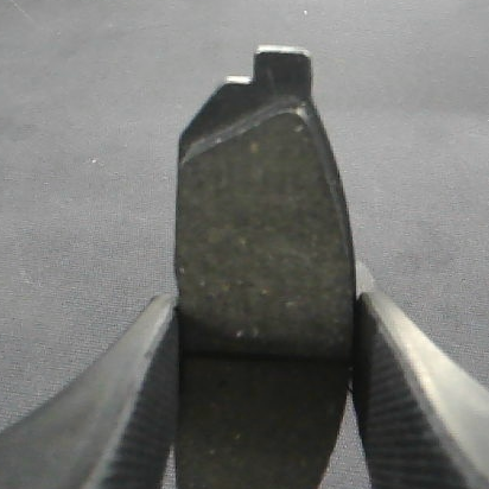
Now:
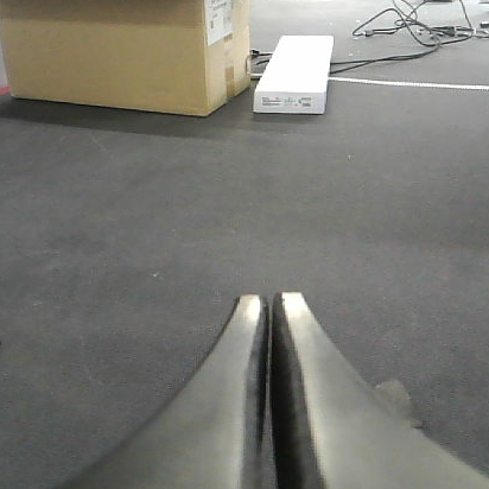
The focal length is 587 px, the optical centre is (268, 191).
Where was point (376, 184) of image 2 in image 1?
[335, 43]
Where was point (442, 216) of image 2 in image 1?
[406, 77]
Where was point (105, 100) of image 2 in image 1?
out of view
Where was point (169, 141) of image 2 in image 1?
[101, 3]
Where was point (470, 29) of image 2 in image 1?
out of view
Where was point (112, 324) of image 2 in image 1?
[48, 219]
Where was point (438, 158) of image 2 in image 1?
[402, 10]
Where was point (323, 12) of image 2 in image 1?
out of view
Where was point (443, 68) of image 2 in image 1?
out of view
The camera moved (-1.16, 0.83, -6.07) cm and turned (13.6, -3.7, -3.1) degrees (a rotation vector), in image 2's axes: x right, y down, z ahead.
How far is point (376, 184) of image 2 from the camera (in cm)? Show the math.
Match in image 1: (335, 43)
Lens distortion: small
Corrected for the turn = (335, 43) rotated by (-13.6, 3.7, 3.1) degrees = (375, 189)
Disparity in y = 189 − 184 = 5 px, too small to triangulate
Depth by eye ≈ 84.6 cm
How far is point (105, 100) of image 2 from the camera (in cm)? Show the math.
Match in image 1: out of view, so can't triangulate
Depth by eye ≈ 119.4 cm
